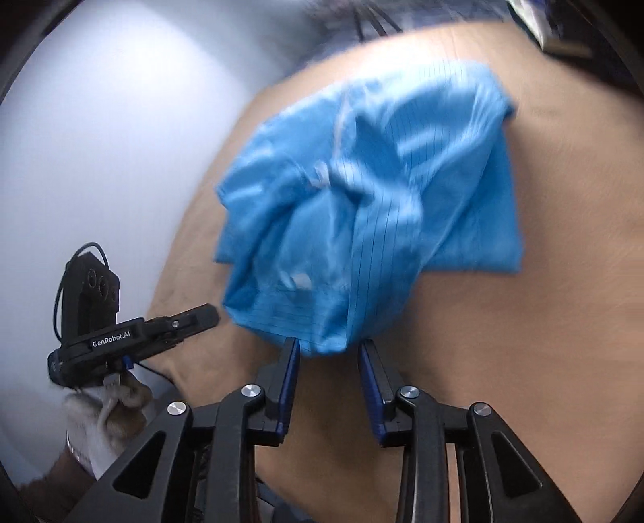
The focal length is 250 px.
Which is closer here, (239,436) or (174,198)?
(239,436)

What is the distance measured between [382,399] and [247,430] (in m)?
0.04

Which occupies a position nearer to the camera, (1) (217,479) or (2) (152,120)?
(1) (217,479)

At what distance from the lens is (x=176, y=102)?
383mm

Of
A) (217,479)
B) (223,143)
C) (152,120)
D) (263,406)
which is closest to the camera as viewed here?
(217,479)

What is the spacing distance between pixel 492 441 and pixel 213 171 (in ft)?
1.90

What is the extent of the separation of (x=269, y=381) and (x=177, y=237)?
483 mm

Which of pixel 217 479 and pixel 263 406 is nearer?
pixel 217 479

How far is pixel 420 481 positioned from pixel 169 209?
54.3 cm

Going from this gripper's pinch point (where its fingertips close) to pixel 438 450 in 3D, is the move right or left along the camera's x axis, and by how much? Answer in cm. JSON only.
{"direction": "right", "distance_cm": 2.9}

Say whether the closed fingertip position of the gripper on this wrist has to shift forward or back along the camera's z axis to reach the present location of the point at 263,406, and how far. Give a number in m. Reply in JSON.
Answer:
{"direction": "back", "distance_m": 0.055}

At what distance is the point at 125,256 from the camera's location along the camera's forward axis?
0.36 meters

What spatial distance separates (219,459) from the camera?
0.152ft

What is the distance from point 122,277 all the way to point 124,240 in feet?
0.23

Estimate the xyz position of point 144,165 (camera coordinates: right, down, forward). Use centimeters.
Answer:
(-36.3, -22.3, 36.4)

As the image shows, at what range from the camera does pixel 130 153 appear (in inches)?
13.11

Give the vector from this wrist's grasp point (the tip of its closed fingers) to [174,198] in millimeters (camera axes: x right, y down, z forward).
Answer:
(-313, -199, 298)

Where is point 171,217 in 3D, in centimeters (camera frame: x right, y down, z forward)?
(-31.5, -12.2, 42.7)

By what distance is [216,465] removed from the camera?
44mm

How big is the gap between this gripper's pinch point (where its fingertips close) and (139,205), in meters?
0.47

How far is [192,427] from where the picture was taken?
6.1 cm

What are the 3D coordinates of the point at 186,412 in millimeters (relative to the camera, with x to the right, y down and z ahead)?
(-45, 43, 62)

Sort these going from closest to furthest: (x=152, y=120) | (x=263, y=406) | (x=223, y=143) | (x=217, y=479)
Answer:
(x=217, y=479)
(x=263, y=406)
(x=152, y=120)
(x=223, y=143)

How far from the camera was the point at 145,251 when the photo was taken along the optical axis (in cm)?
39.5

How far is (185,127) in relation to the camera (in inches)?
16.42

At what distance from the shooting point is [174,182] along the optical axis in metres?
0.42

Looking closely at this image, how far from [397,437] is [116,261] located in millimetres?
514
